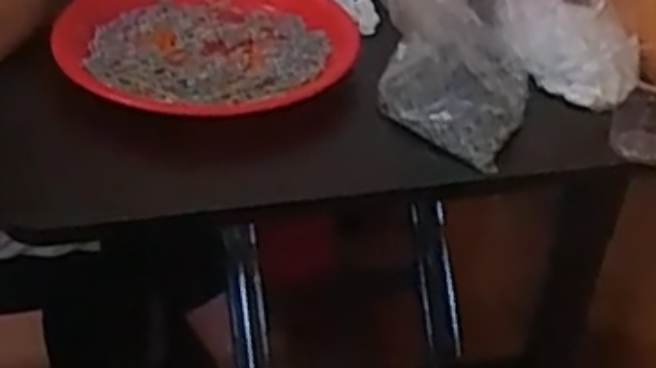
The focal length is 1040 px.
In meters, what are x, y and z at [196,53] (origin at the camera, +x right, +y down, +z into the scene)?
(-0.110, -0.109, 0.861)

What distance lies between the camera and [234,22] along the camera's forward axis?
911mm

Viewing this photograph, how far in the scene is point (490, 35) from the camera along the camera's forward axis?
32.11 inches

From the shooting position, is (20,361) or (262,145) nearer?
(262,145)

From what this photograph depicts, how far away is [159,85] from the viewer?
816 millimetres

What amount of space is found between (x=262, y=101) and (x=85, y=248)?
353 mm

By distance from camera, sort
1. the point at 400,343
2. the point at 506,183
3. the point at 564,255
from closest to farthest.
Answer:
the point at 506,183 → the point at 564,255 → the point at 400,343

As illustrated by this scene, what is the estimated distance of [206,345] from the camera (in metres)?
1.13

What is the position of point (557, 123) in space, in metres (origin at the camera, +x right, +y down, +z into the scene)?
(0.174, -0.046, 0.798)

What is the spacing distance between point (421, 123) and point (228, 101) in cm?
14.6

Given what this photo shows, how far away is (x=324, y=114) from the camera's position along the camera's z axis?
809mm

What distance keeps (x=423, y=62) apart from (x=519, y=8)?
0.472 feet

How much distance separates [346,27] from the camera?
0.90 m

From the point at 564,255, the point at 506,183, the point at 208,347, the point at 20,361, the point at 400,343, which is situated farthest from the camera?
the point at 20,361

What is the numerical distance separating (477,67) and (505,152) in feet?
0.21

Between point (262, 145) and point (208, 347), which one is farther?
point (208, 347)

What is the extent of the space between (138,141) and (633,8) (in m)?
0.43

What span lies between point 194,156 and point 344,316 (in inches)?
11.18

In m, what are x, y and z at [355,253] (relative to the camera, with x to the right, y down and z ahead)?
(0.024, 0.062, 0.934)

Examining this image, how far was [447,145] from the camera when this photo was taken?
2.441 feet

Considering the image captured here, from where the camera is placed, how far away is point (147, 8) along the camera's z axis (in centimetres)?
90.8

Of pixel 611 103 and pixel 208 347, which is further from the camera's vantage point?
pixel 208 347

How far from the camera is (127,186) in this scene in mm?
844
